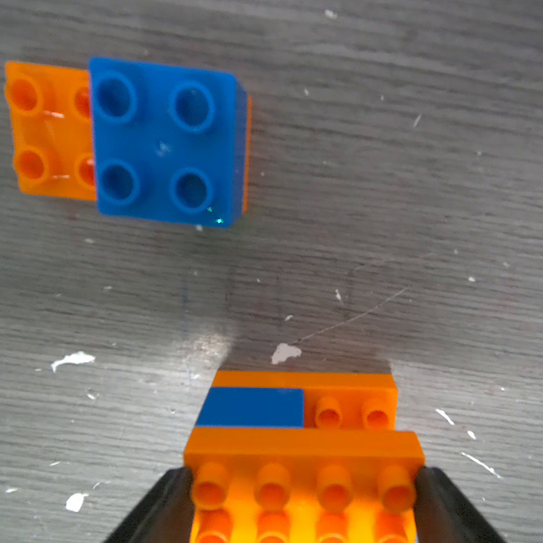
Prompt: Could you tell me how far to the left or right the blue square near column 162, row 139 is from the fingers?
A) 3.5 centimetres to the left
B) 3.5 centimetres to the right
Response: A

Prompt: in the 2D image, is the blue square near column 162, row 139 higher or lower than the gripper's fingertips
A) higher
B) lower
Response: A

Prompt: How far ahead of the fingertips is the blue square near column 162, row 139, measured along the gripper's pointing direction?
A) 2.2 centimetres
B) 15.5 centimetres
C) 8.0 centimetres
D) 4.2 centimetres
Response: A

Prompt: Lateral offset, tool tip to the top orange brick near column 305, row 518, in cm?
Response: 0.4 centimetres to the left.

